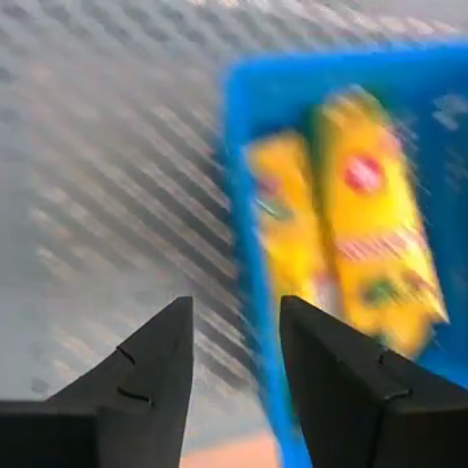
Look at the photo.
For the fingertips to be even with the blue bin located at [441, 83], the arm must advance 144 mm.
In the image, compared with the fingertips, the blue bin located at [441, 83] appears higher.
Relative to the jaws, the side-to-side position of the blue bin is 119 mm to the right.
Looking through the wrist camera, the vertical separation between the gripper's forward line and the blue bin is 57 mm up.
